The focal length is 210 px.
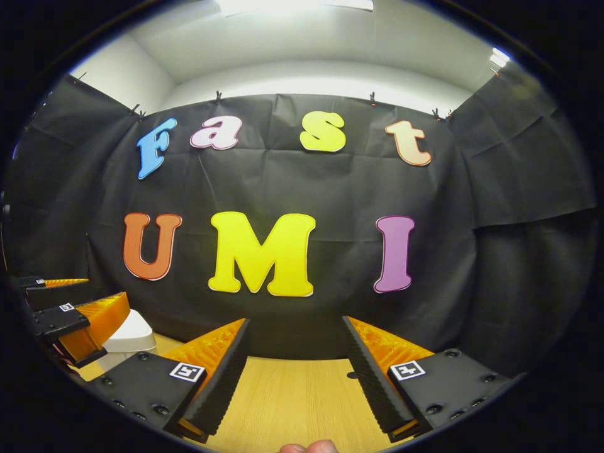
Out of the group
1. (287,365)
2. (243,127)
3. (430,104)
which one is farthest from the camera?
(430,104)

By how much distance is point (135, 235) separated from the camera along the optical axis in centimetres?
58.7

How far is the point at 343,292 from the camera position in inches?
23.77

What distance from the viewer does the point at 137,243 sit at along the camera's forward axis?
585 mm

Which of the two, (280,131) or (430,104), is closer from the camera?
(280,131)

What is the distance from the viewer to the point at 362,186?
697mm

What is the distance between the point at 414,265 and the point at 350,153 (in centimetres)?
54.0

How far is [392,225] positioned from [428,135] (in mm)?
660

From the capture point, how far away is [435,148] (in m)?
0.768

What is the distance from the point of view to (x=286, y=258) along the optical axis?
61.1 centimetres

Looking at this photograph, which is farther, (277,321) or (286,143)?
(286,143)

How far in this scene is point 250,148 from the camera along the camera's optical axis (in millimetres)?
716

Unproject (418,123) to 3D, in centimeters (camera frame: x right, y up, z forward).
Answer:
(63.2, 64.1, 82.1)

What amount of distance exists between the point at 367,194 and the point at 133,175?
96.1 centimetres

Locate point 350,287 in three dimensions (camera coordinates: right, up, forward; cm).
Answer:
(15.5, -22.1, 60.6)

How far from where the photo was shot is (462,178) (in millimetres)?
710

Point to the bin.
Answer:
(135, 334)

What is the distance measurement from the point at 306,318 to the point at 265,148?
0.711 m
